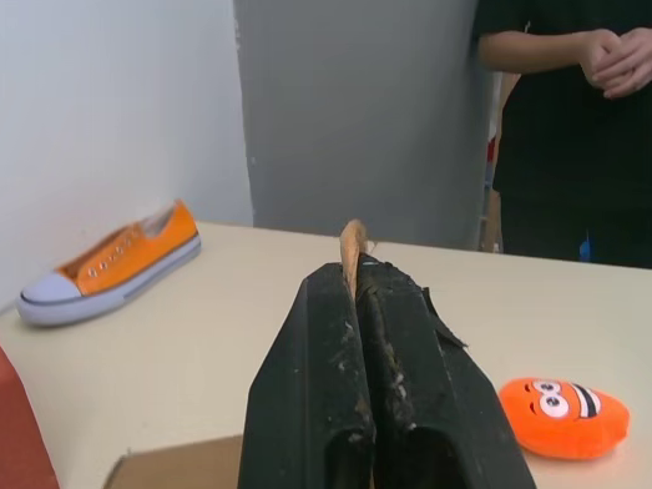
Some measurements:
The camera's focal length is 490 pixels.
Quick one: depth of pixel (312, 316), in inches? 2.8in
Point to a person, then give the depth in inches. (592, 76), 30.6in
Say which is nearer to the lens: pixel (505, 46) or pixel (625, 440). pixel (625, 440)
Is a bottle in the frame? nope
